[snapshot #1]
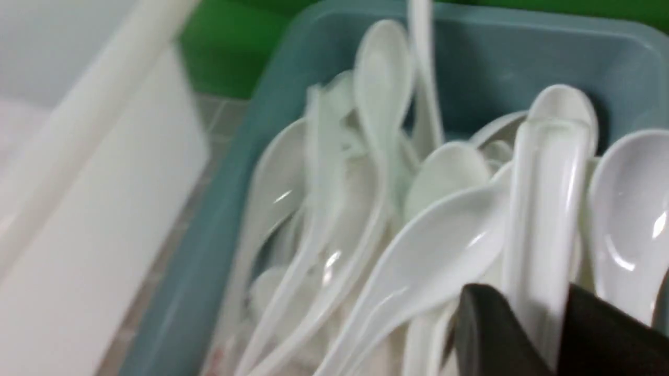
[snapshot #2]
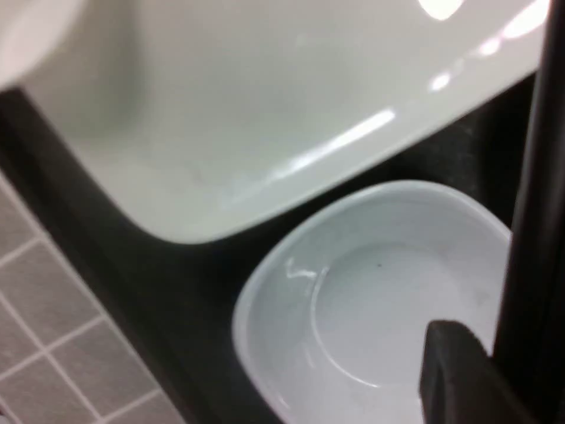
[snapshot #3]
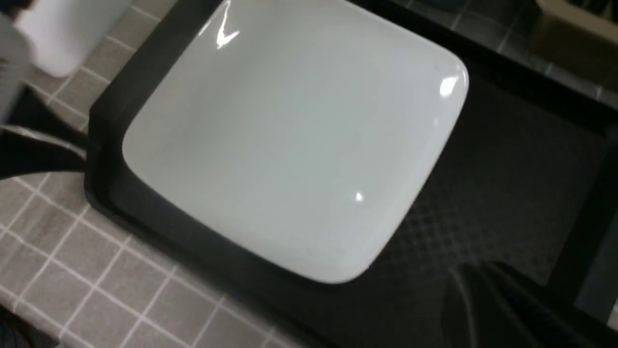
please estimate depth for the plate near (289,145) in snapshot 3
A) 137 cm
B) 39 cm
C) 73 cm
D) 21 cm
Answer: B)
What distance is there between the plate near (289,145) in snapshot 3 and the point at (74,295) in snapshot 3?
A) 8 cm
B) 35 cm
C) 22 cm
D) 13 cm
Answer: C)
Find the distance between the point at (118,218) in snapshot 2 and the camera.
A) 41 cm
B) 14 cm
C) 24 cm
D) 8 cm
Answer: C)
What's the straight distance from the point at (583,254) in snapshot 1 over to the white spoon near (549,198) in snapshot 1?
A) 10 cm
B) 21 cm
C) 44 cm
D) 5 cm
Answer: A)
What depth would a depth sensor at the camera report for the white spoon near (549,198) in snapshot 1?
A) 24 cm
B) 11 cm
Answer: B)
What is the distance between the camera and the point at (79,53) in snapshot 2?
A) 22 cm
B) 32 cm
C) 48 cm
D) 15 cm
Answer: A)
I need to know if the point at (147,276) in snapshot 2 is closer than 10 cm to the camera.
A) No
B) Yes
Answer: A)
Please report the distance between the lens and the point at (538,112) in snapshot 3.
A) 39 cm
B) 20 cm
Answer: A)
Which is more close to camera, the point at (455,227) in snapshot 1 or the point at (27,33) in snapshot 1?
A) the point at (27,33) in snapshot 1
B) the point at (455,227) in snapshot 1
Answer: B)
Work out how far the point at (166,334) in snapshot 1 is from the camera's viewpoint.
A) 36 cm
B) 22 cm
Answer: B)
